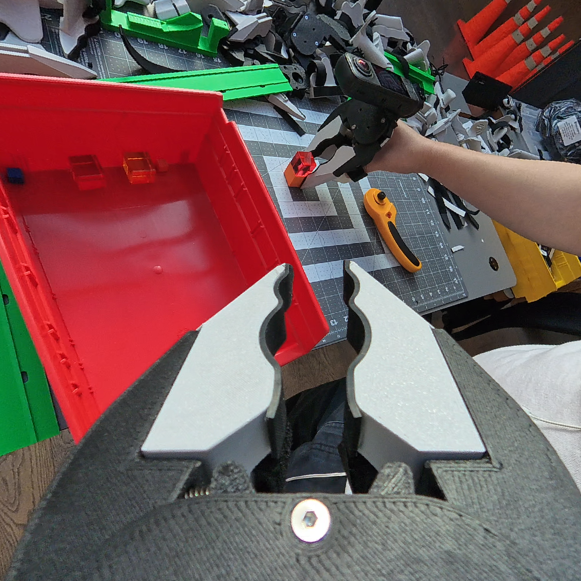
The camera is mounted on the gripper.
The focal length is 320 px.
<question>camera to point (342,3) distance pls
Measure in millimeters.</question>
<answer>680</answer>
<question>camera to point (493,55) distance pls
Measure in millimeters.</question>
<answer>2935</answer>
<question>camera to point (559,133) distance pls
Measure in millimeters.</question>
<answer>1200</answer>
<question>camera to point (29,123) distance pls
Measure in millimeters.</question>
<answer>304</answer>
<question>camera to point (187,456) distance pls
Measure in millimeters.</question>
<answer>65</answer>
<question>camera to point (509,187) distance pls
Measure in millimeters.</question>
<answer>386</answer>
